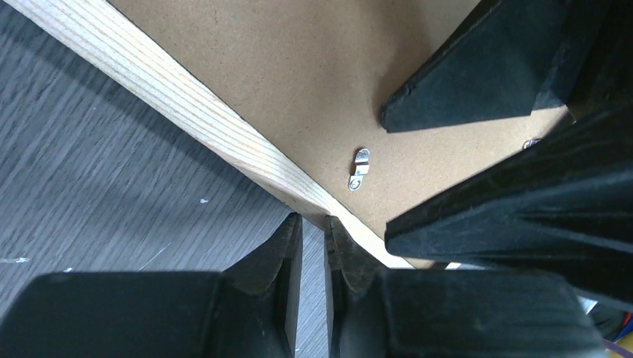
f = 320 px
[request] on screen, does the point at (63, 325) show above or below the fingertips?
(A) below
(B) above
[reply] (A) below
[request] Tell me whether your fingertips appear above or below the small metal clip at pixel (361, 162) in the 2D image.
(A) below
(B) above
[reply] (A) below
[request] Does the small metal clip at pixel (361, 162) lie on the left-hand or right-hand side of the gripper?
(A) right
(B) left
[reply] (A) right
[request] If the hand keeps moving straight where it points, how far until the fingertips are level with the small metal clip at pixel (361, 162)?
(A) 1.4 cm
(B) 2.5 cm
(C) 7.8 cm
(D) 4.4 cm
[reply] (B) 2.5 cm
